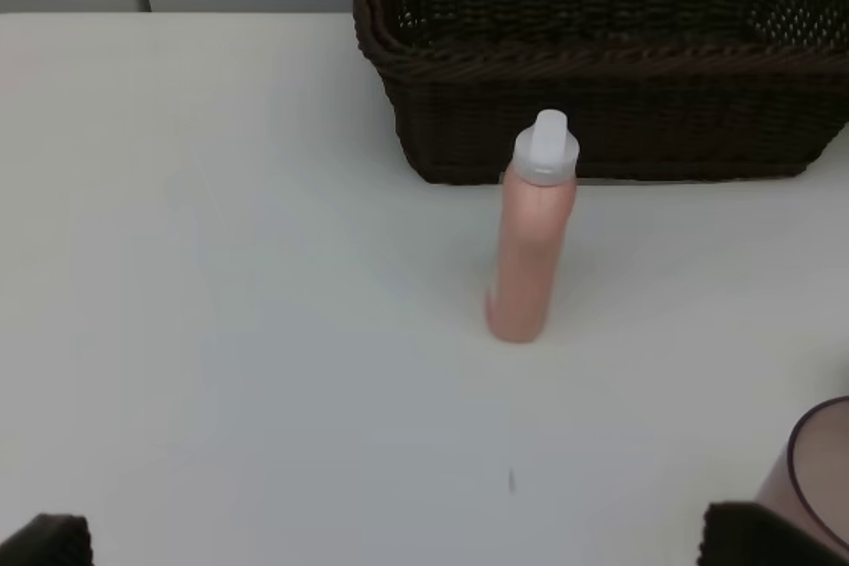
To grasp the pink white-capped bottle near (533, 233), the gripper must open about 3 centimetres.
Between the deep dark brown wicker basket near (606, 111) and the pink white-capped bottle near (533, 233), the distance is 12 centimetres.
